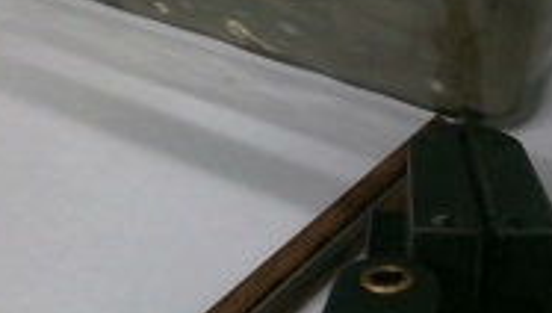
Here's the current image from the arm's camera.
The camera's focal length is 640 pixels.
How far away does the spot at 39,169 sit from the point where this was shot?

151 millimeters

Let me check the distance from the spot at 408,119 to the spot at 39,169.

81 millimeters

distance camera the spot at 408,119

131 millimeters

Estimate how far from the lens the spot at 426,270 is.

66 millimeters

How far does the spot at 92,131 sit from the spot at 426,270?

104 millimeters

